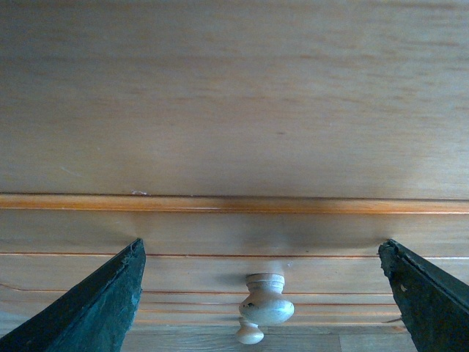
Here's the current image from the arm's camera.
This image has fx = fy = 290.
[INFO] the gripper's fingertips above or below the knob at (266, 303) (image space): above
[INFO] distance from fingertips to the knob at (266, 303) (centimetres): 4
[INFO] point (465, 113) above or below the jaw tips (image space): above
